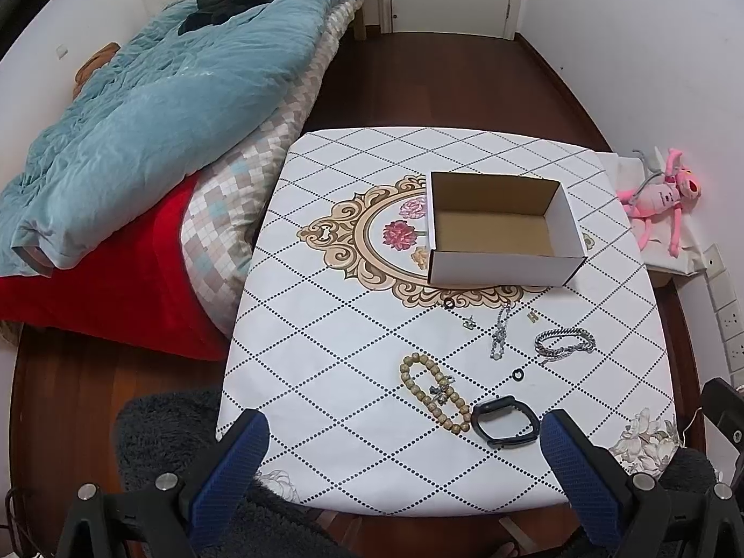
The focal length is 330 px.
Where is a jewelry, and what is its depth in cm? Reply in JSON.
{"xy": [413, 358], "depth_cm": 34.4}
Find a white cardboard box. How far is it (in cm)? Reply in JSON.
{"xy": [494, 230], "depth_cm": 41.1}
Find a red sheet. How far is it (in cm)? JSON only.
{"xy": [129, 292], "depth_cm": 42.2}
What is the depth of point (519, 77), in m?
1.377
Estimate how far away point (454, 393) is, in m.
0.326
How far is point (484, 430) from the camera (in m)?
0.318
